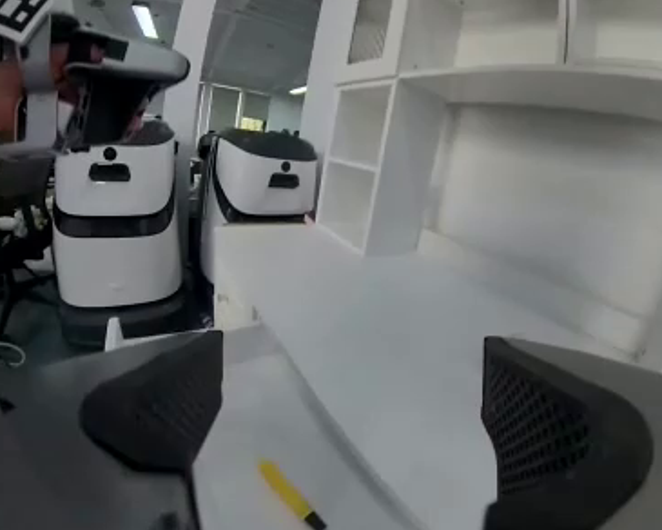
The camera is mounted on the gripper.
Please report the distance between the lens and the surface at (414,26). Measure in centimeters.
About 52.2 centimeters.
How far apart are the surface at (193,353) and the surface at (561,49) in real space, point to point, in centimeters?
Straight line: 59.1 centimeters.
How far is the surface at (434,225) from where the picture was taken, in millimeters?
889 millimeters.
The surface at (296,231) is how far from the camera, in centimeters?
Maybe 89.5 centimeters.
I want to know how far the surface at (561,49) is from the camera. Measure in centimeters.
Somewhere near 26.9 centimeters.
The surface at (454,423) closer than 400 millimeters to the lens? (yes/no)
Yes
